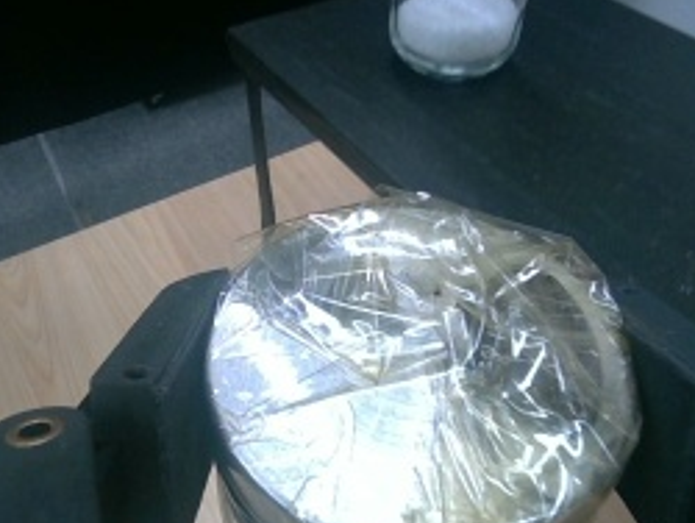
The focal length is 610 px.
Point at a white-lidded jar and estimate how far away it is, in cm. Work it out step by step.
Position in the image: (457, 1)
Edge pixels: (390, 9), (524, 9)
Size in pixels = 524 - 390 = 134 px
Physical size ≈ 5.9 cm
Distance = focal length * physical size / size in pixels = 610 * 5.9 / 134 = 26.9 cm
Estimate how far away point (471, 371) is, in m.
0.078
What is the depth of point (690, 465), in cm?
7.4
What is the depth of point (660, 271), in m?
0.215
